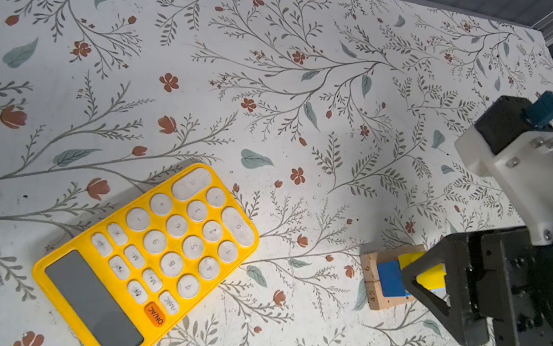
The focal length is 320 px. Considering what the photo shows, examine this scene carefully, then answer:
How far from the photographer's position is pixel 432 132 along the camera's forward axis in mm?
417

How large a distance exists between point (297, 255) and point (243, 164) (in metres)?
0.09

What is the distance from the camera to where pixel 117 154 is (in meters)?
0.26

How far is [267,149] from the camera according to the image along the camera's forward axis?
0.32 meters

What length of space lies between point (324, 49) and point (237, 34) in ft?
0.34

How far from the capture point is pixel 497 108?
0.711ft

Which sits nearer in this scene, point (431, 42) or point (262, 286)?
point (262, 286)

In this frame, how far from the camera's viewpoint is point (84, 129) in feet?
0.84

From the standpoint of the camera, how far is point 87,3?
0.965ft

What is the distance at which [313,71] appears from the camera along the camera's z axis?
371 millimetres

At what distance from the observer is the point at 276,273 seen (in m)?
0.28

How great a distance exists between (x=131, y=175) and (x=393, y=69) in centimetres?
34.1

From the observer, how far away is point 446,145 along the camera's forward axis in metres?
0.42

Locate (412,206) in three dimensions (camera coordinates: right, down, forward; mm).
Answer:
(156, 37, 363)

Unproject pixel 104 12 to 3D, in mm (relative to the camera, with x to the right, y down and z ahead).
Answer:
(-151, -131, 298)

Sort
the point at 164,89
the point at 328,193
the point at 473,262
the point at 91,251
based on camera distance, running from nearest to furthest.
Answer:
the point at 473,262
the point at 91,251
the point at 164,89
the point at 328,193

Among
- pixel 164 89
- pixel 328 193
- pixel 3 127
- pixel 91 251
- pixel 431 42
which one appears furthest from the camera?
pixel 431 42

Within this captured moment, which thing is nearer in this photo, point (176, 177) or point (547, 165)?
point (547, 165)

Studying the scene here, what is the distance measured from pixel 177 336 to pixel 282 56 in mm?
277

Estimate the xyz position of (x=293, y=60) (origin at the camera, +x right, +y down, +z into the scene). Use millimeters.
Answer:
(19, -115, 365)

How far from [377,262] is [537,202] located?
0.464 ft

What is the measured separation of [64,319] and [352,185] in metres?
0.27
